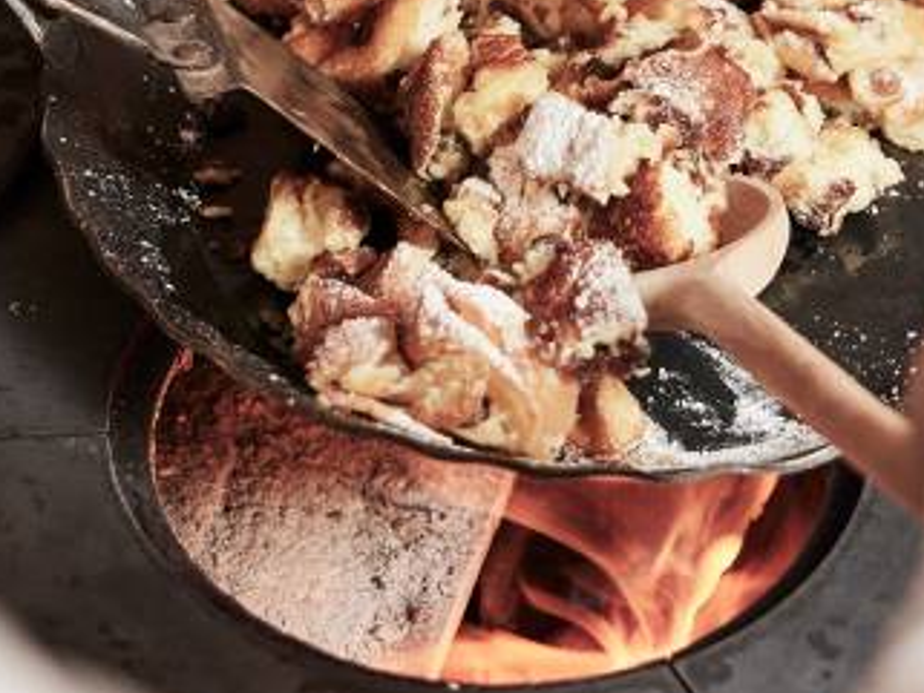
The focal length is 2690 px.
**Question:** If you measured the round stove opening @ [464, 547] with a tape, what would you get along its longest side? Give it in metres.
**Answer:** 0.213 metres.

